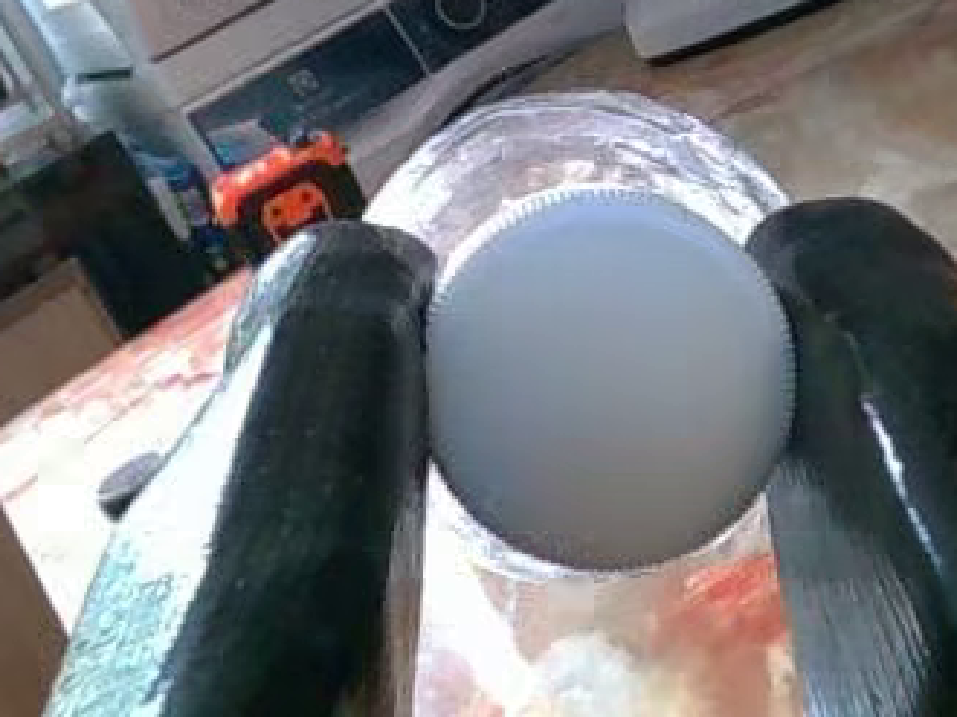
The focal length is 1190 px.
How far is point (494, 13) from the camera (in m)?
1.134
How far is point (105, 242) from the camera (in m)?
1.125
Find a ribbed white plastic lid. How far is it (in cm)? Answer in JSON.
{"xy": [607, 335], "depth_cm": 8.7}
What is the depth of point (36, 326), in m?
1.101
